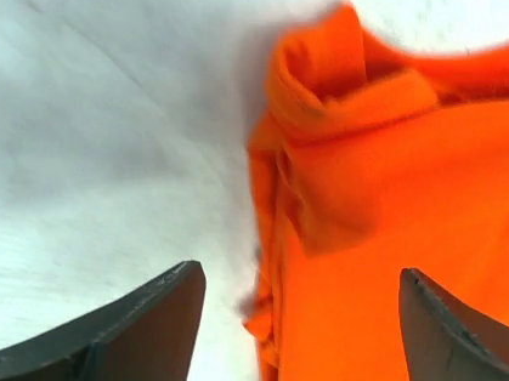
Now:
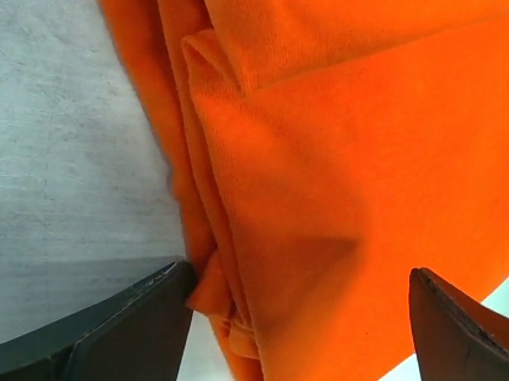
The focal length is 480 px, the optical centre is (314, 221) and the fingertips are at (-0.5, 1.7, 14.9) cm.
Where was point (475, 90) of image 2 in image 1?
[471, 247]
